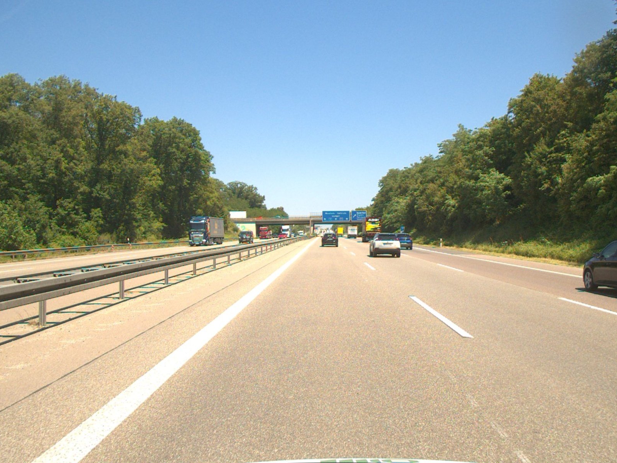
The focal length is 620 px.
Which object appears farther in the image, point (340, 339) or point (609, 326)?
point (609, 326)

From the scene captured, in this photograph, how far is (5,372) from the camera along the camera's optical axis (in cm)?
685

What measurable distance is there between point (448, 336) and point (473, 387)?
3179mm

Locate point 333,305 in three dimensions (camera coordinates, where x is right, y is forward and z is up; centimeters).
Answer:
(54, 1327, -149)

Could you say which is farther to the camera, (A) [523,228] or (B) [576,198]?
(A) [523,228]

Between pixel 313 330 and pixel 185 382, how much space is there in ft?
11.5

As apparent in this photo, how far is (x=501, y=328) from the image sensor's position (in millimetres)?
10104

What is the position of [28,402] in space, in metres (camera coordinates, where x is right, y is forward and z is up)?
(-2.46, 5.61, -1.43)

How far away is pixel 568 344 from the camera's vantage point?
28.5 feet

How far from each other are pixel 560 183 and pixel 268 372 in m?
44.1

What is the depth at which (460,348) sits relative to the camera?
27.3 feet

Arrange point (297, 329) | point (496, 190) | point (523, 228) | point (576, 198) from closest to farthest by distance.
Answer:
point (297, 329), point (576, 198), point (523, 228), point (496, 190)

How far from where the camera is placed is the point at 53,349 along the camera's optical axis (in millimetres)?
8152

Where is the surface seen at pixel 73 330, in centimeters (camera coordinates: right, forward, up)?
(-362, 982, -146)

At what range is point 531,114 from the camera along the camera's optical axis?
2254 inches

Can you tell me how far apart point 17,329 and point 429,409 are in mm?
7196

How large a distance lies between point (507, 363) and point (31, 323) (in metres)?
7.38

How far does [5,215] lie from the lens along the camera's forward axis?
203 feet

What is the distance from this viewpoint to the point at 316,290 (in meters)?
16.6

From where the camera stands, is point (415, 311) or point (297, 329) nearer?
point (297, 329)

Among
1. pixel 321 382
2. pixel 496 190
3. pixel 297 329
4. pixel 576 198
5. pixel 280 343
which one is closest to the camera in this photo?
pixel 321 382

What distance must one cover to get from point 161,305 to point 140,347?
4.66m

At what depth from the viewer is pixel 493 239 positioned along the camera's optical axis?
5969 cm
